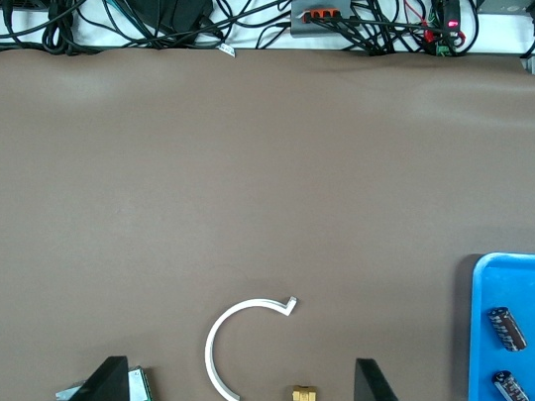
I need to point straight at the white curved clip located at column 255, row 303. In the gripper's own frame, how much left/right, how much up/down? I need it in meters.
0.006m to the left / 0.078m down
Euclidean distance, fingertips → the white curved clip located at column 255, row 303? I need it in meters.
around 0.416m
